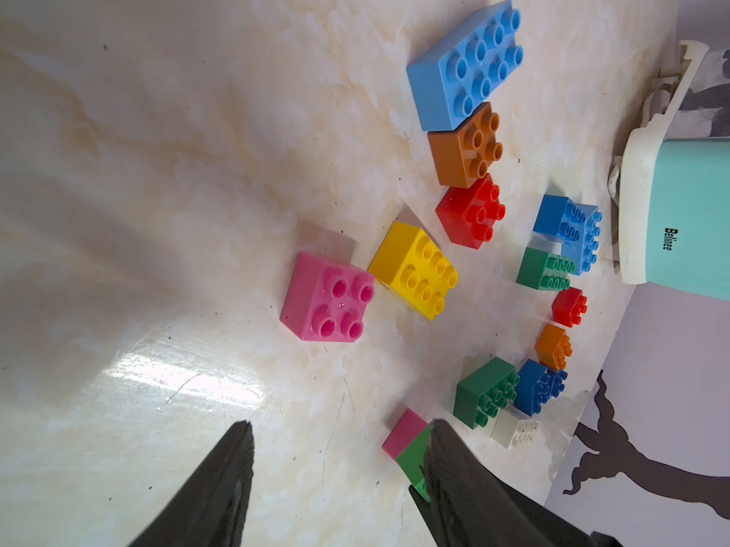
the on-screen vertical direction for getting the green brick located at column 484, row 393 to the yellow brick located at column 411, row 266 is up
The sideways direction that takes the gripper toward the yellow brick located at column 411, row 266 is right.
In this photo, the way the small pink brick located at column 331, row 290 must go, left or right, to reach the green brick located at column 484, row 393 is right.
The depth of the small pink brick located at column 331, row 290 relative to the green brick located at column 484, row 393, from the camera's perspective: closer.
toward the yellow brick located at column 411, row 266, the camera-relative depth direction for the green brick located at column 484, row 393: closer
